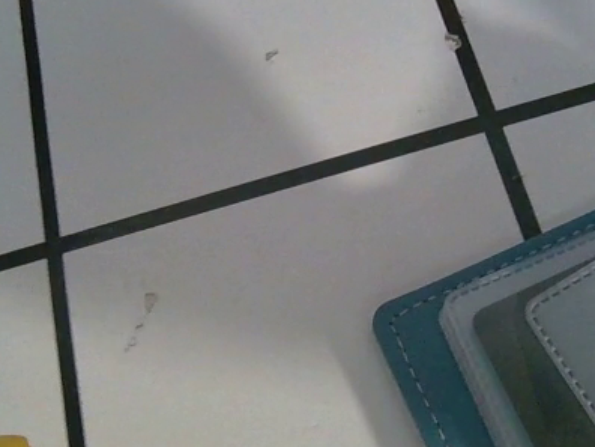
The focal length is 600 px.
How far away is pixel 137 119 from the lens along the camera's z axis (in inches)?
5.56

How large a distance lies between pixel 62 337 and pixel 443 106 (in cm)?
9.6

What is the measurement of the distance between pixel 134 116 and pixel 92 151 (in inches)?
0.50

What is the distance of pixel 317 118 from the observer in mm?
133

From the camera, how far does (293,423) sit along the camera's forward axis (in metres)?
0.11

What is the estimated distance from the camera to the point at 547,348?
0.357ft

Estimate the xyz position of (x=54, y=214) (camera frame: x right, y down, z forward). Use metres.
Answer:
(-0.055, -0.002, 0.137)

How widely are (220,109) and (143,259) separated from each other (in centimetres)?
3.8

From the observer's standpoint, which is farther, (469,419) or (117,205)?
(117,205)

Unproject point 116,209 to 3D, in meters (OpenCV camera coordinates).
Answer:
(-0.040, -0.003, 0.135)

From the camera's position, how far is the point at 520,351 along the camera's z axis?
0.11 m

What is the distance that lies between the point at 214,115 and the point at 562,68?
77 mm

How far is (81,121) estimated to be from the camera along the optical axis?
14.4 centimetres

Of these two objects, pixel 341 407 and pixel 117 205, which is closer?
pixel 341 407

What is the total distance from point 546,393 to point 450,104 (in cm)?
6.2

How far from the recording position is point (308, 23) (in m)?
0.14

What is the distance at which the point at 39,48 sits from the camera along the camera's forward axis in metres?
0.15

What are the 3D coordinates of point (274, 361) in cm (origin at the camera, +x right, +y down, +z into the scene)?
(-0.5, 2.8, 11.8)

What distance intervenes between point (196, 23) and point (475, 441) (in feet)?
0.37

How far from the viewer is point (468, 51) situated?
0.13m
